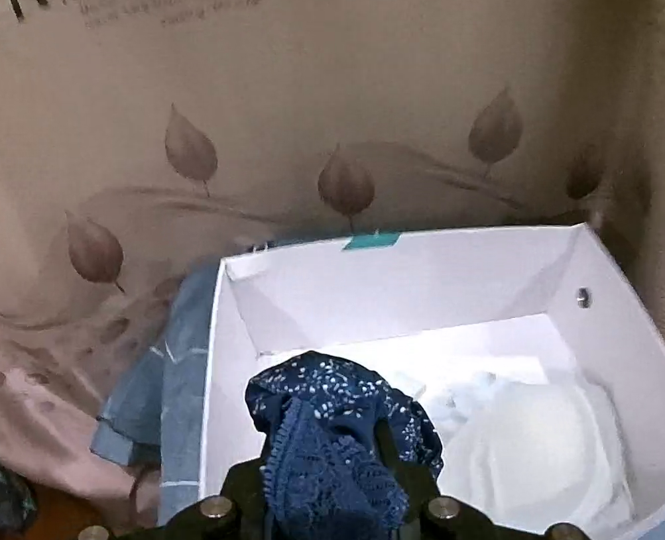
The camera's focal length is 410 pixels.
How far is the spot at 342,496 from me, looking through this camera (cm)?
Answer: Maybe 7.4 centimetres.
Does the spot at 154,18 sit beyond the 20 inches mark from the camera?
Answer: no
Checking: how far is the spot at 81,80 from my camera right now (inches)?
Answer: Its depth is about 11.1 inches.
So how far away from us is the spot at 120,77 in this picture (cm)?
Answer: Estimated at 29.2 centimetres.
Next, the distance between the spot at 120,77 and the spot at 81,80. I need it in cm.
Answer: roughly 3.7 centimetres
